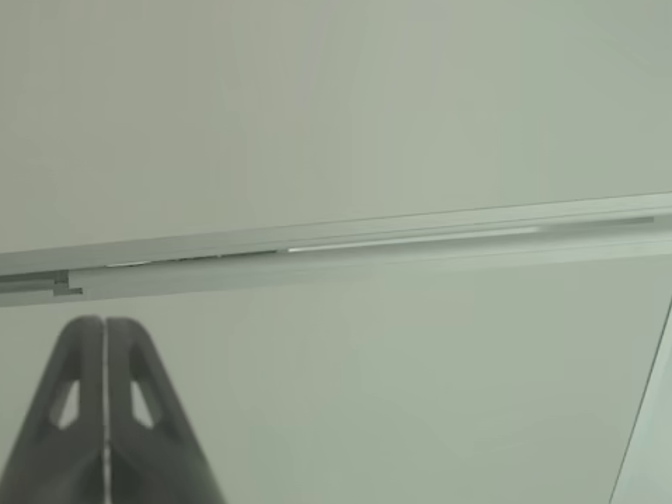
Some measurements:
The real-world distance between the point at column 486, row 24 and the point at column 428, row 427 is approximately 53 centimeters.
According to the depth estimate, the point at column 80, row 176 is 71 centimeters from the camera.
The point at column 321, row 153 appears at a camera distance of 80 centimeters.
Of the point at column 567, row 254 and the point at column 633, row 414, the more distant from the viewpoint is the point at column 633, row 414.
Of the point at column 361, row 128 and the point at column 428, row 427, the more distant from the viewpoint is the point at column 428, row 427.
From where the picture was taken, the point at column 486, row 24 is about 79 centimeters away.
